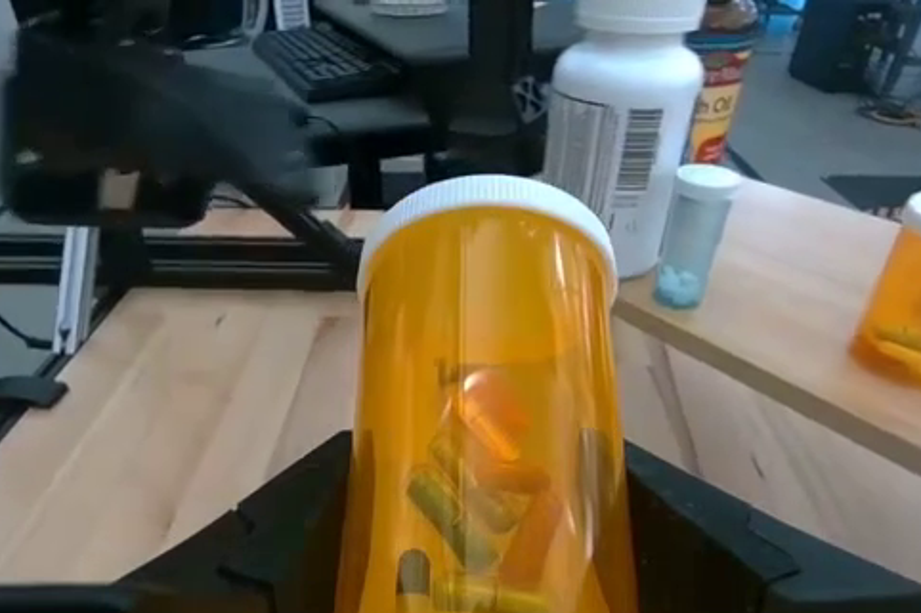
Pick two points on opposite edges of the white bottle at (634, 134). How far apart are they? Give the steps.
Actual span ≈ 6.1 cm
Opposite edges: (549, 125), (686, 141)
Span in the image = √((686 − 549)² + (141 − 125)²) = 138 px
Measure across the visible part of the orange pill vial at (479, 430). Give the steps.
Actual span ≈ 3.7 cm
Opposite edges: (356, 430), (620, 430)
Span in the image = 620 − 356 = 264 px
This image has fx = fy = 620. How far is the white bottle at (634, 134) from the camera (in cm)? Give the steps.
Depth = focal length × actual span / span in the image = 620 × 6.1 / 138 = 27.4 cm
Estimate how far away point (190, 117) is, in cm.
14.8
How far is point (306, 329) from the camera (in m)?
0.54
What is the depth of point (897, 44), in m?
3.86
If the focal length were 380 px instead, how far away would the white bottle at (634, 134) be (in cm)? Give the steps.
Depth = focal length × actual span / span in the image = 380 × 6.1 / 138 = 16.8 cm
